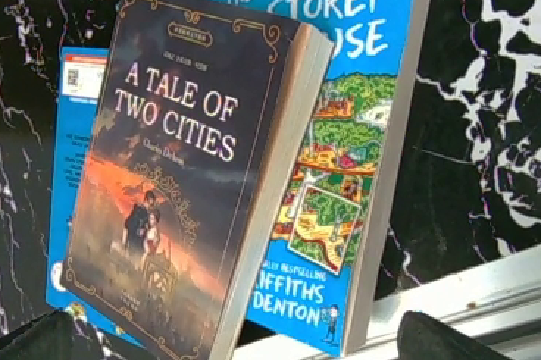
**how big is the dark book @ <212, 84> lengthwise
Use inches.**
8.1

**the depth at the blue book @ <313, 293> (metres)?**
0.311

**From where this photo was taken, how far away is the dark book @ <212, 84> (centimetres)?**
31.0

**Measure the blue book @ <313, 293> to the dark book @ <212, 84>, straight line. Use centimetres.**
12.5

